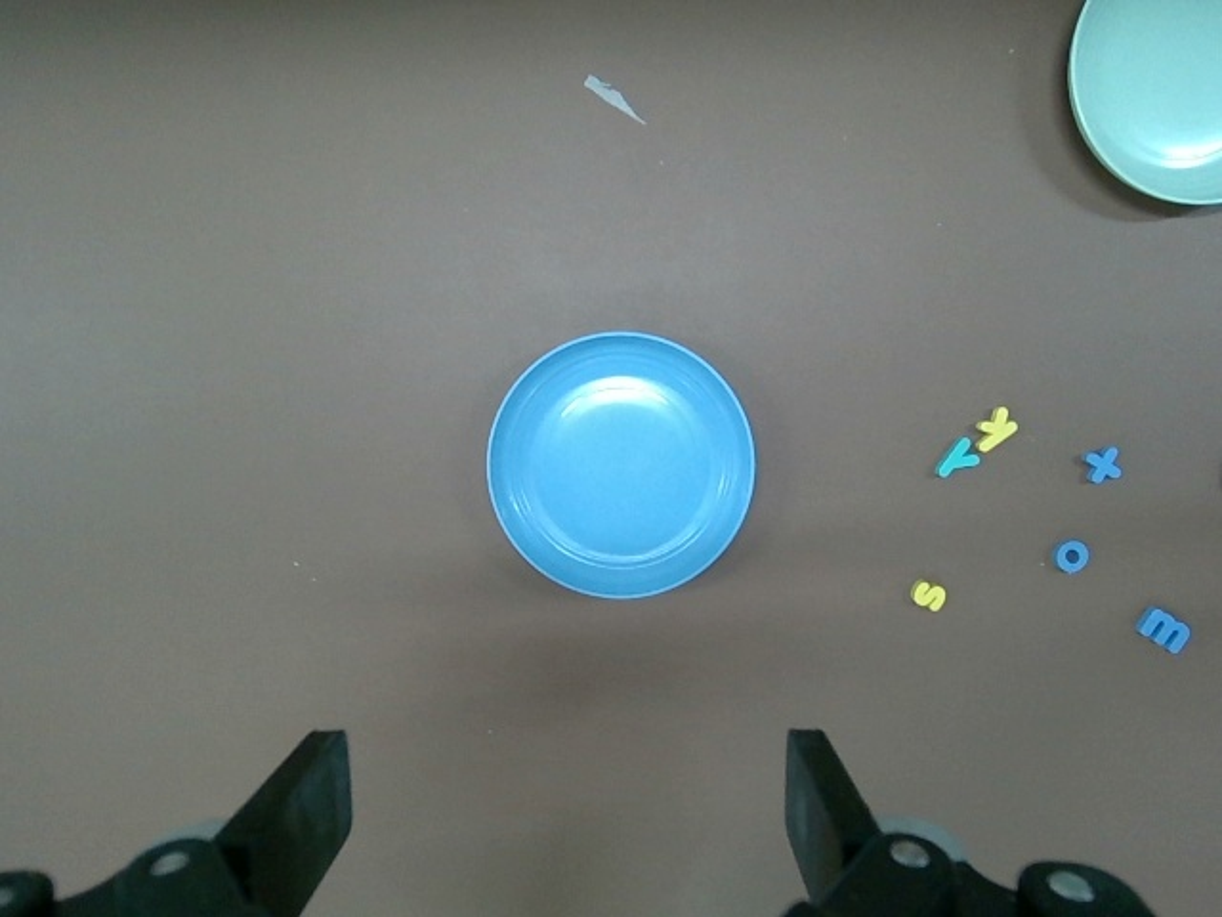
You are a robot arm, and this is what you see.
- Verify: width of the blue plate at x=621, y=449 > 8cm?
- yes
